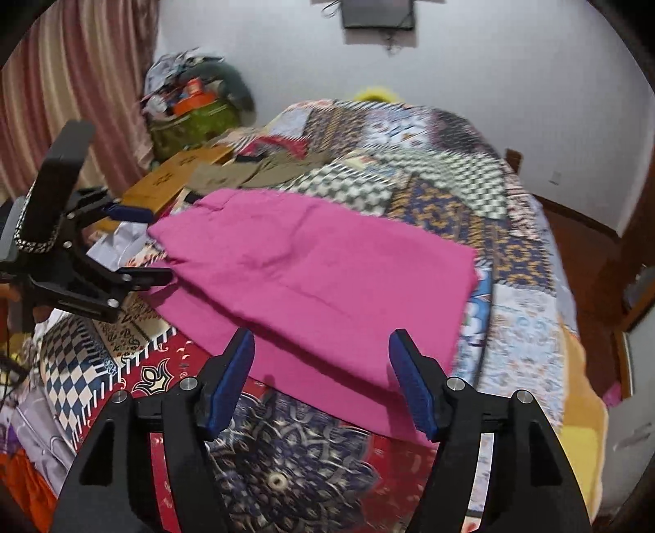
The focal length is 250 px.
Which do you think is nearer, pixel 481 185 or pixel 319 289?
pixel 319 289

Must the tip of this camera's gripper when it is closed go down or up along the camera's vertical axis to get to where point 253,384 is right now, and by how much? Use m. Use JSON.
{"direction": "down", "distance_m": 0.033}

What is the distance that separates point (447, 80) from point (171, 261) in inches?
61.32

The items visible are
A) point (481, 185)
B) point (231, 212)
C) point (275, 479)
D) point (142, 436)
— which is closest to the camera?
point (142, 436)

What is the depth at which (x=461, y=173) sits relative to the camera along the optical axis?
0.44 m

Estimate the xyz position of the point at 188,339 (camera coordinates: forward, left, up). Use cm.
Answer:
(16.6, 9.7, -5.0)

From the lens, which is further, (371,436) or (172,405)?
(371,436)

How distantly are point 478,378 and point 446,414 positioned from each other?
0.18 meters

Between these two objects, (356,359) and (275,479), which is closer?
(275,479)

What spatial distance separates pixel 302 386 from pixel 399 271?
0.419 feet

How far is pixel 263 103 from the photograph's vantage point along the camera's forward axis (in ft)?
4.82

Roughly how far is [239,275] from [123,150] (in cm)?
184.3

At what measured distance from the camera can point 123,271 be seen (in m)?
0.15

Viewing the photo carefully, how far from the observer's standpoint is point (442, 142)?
0.52 metres

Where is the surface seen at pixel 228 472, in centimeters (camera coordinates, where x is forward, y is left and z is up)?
(9.6, 4.8, -10.6)

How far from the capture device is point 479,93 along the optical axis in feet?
3.07

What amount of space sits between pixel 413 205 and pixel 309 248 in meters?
0.20

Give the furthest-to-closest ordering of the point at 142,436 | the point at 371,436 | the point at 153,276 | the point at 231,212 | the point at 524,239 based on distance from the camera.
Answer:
the point at 524,239 > the point at 231,212 > the point at 153,276 > the point at 371,436 > the point at 142,436

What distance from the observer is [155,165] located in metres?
1.46

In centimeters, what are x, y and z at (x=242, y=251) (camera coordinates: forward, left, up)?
(20.9, 6.5, 1.8)

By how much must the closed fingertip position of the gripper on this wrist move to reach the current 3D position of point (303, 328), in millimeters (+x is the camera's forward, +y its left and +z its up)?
(30, 11, 1)

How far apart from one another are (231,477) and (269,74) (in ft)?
6.17

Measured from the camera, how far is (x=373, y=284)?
20.1 cm

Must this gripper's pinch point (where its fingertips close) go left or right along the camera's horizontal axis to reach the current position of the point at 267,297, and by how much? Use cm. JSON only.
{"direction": "left", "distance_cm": 3.8}

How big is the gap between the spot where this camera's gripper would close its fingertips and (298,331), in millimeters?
30

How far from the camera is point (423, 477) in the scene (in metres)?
0.12

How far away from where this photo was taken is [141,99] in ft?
3.99
